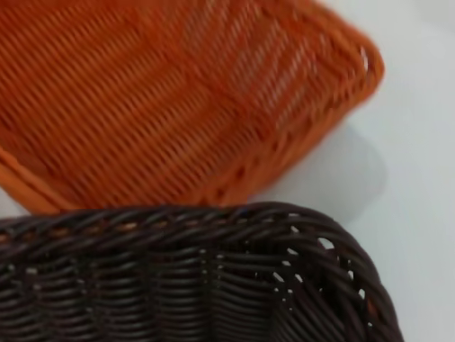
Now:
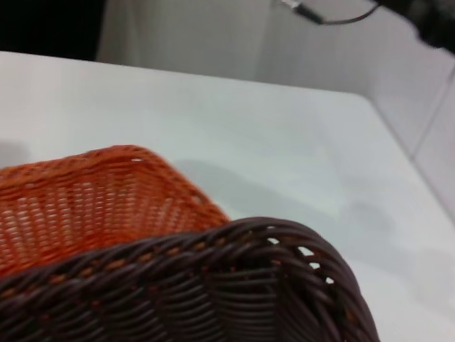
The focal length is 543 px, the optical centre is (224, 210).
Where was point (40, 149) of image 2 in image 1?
out of view
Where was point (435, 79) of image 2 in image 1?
out of view
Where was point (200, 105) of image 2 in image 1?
out of view
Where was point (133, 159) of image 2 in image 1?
out of view
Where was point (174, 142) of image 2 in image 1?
out of view
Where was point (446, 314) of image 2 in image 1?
out of view
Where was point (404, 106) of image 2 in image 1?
out of view
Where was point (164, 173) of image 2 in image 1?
out of view
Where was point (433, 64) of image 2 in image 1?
out of view
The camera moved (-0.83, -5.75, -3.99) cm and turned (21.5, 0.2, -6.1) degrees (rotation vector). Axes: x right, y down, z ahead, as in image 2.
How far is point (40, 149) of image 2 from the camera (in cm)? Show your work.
Same point in image 1: out of view, so can't triangulate
Depth ≈ 67.8 cm
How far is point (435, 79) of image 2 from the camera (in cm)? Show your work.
Same point in image 1: out of view, so can't triangulate
Depth ≈ 76.8 cm
